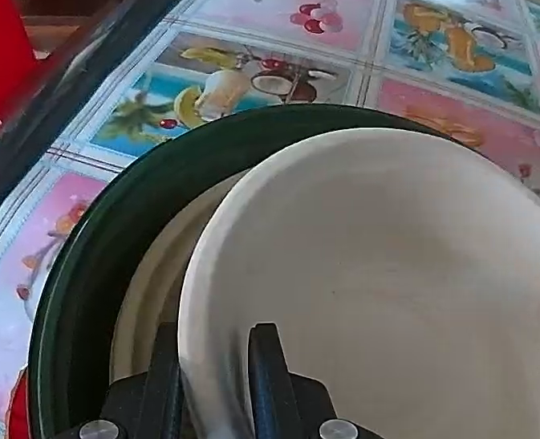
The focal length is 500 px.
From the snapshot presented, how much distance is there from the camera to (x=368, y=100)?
296mm

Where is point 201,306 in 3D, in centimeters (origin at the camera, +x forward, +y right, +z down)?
(10.6, -1.5, 1.9)

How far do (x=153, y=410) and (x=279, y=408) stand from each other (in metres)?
0.023

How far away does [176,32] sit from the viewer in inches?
12.76

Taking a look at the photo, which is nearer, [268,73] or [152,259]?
[152,259]

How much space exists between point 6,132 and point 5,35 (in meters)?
0.404

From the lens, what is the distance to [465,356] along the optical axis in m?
0.148

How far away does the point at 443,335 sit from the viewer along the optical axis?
15.0cm

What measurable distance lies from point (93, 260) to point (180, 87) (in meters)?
0.181

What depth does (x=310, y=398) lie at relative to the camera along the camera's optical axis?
0.091 m

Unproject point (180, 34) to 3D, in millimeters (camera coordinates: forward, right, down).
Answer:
(323, -60, -129)

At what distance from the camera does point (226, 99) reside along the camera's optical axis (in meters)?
0.283

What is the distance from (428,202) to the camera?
152mm

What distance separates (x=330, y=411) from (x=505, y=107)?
0.972 ft

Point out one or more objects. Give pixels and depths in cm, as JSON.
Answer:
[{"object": "dark green dish", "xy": [75, 292], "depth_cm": 12.3}, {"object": "white plate", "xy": [404, 292], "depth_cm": 15.3}, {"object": "cream plate", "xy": [152, 308], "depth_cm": 13.0}]

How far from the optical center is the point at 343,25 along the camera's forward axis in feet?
1.155

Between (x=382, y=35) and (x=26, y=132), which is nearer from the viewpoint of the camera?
(x=26, y=132)

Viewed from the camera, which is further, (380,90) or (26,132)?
(380,90)
